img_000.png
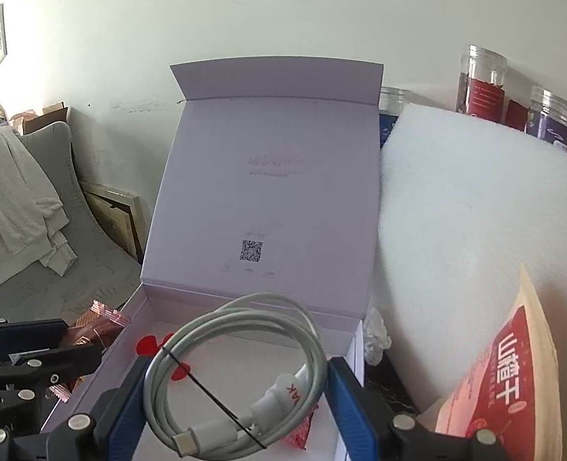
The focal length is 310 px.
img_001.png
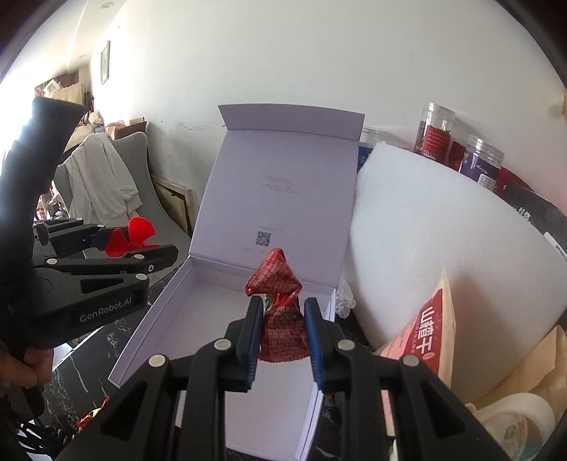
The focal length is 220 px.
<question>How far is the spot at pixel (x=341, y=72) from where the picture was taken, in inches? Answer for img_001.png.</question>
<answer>12.4</answer>
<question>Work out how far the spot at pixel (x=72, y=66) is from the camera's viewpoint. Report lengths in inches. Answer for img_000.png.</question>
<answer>27.9</answer>
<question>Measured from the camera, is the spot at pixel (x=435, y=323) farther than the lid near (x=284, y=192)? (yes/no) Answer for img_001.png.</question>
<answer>no</answer>
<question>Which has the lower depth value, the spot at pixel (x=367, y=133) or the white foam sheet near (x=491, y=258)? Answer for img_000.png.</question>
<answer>white foam sheet near (x=491, y=258)</answer>
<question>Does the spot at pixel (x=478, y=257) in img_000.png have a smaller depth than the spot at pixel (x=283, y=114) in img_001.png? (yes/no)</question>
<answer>yes</answer>
